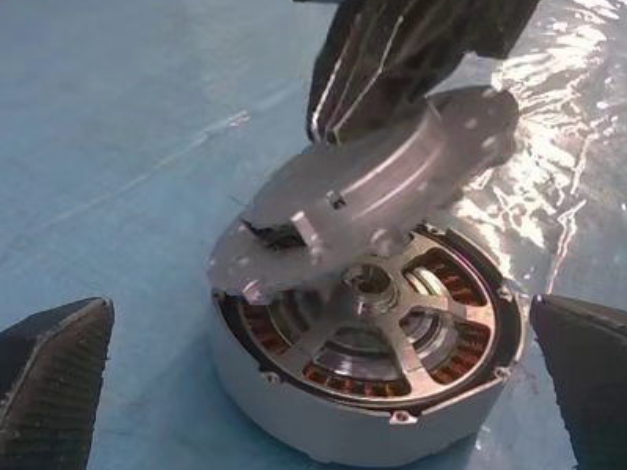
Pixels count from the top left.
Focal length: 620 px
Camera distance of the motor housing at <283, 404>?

Looks like 16.1 cm.

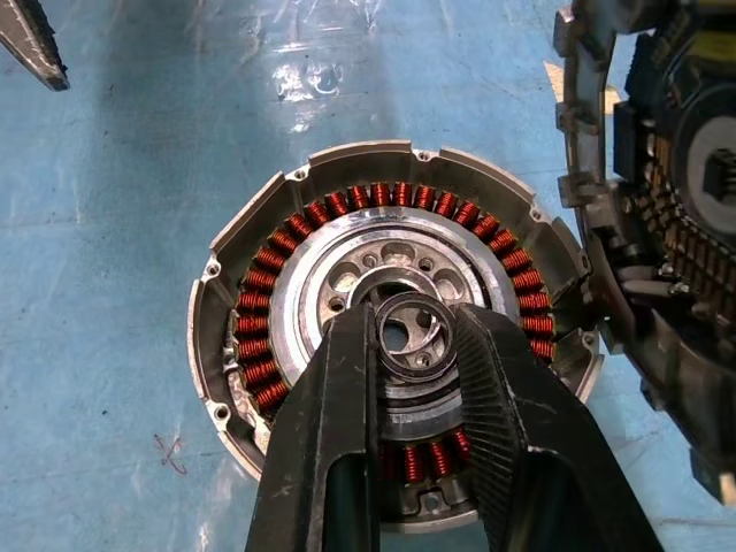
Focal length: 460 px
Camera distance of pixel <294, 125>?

Looks like 16.8 cm.

